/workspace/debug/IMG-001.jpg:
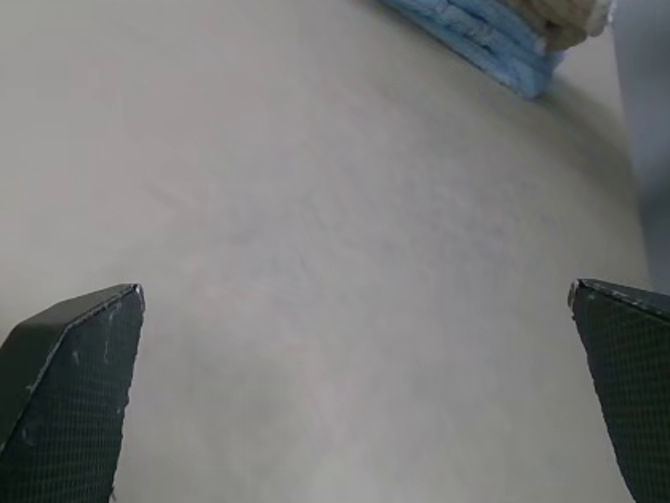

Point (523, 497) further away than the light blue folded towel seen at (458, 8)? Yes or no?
No
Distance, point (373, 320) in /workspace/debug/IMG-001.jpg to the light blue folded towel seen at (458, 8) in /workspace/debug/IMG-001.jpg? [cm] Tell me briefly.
About 28.8 centimeters apart.
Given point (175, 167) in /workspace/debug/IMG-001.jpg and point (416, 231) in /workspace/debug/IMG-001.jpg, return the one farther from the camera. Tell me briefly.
point (416, 231) in /workspace/debug/IMG-001.jpg
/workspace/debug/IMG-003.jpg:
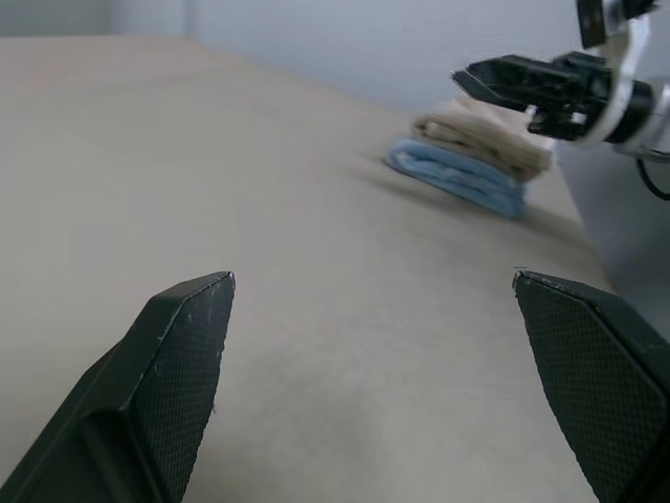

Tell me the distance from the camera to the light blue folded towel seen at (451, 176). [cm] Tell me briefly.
Somewhere near 43.6 centimeters.
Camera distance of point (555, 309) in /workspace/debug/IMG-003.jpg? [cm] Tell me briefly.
8.4 centimeters or so.
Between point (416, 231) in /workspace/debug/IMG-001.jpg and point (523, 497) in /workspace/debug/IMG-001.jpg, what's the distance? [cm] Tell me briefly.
Somewhere around 11.5 centimeters.
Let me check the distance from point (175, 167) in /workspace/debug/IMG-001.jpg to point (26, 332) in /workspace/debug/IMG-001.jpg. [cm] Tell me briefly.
About 16.7 centimeters apart.
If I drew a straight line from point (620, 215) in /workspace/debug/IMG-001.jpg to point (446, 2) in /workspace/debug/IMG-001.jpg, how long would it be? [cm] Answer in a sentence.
They're about 18.1 centimeters apart.
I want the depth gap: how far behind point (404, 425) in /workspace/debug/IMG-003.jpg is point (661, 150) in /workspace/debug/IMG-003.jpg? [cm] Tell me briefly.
14.6 centimeters behind.
